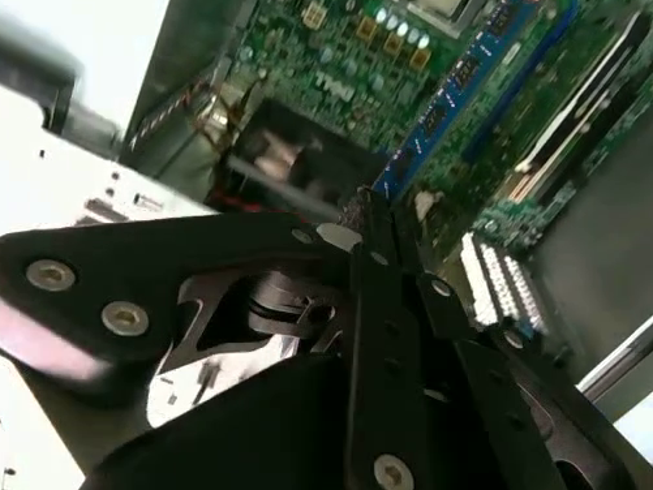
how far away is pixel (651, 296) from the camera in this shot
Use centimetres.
around 25.2 cm

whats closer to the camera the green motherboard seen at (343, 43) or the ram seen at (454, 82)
the ram

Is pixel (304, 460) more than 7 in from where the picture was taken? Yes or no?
no

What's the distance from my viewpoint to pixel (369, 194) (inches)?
around 6.5 in

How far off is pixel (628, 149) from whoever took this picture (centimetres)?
around 32.5 cm

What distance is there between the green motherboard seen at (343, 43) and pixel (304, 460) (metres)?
around 0.290 m

